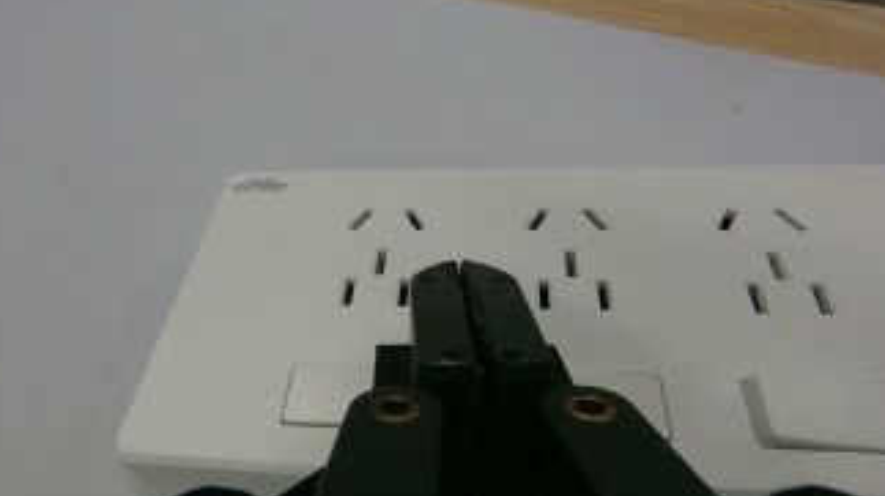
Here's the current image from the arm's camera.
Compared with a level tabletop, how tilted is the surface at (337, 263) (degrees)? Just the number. 1
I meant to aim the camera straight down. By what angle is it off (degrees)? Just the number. 42
